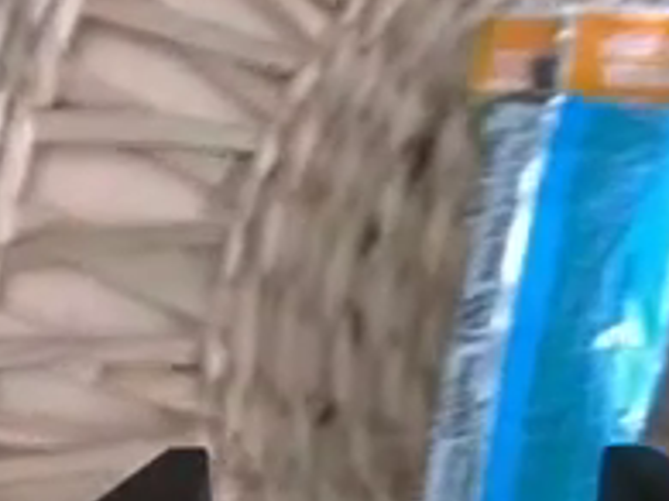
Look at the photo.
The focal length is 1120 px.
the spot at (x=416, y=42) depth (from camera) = 18 centimeters.
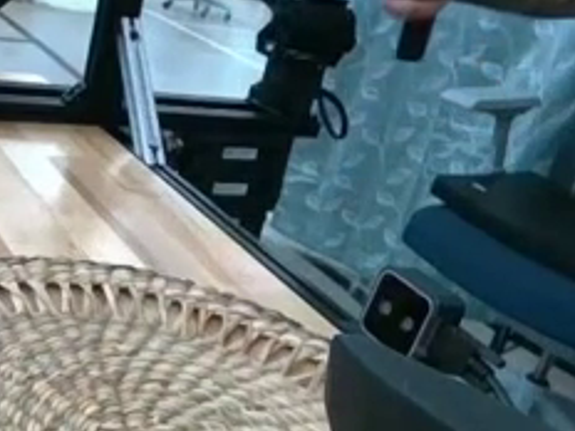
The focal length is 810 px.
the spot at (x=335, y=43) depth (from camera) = 102 centimeters.
